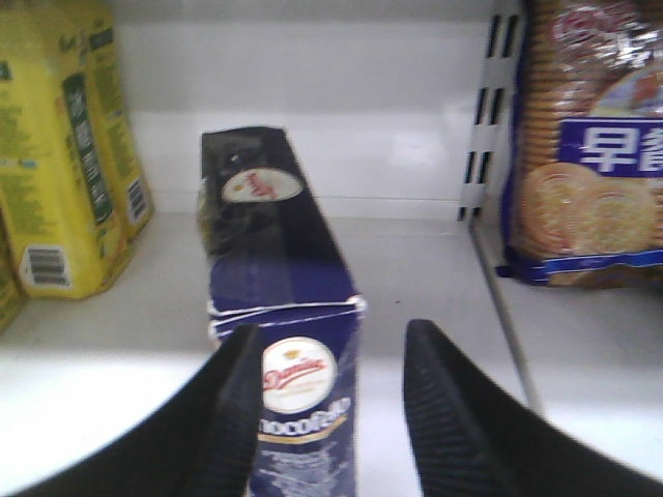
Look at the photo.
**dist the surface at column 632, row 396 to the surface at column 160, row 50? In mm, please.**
It's about 367 millimetres.

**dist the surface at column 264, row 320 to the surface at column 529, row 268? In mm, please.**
It's about 247 millimetres.

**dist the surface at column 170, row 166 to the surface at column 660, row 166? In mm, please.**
It's about 342 millimetres.

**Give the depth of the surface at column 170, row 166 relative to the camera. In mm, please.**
That's 418 millimetres.

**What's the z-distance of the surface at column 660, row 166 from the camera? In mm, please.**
295 millimetres or so.

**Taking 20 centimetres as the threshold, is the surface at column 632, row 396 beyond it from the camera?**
yes

